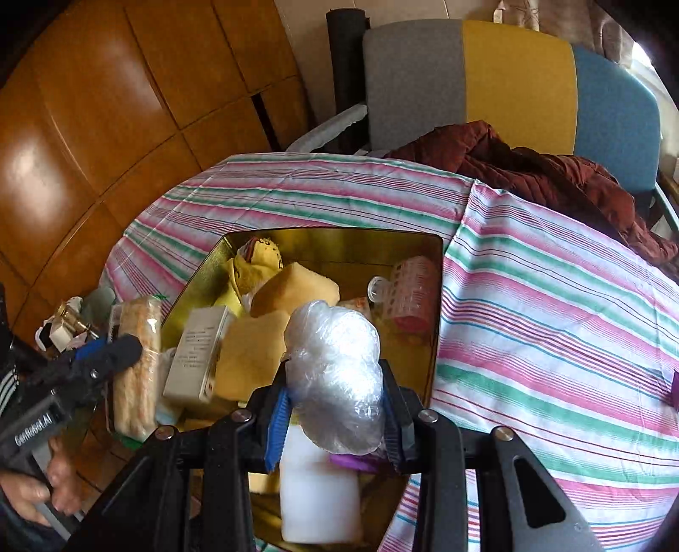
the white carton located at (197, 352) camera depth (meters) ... 0.21
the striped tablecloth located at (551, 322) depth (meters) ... 0.19
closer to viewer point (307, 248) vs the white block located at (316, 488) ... white block located at (316, 488)
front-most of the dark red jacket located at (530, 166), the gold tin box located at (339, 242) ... gold tin box
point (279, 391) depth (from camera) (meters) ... 0.09
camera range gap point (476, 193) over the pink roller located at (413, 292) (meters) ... 0.11
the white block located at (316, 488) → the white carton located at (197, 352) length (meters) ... 0.15
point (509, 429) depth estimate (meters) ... 0.06
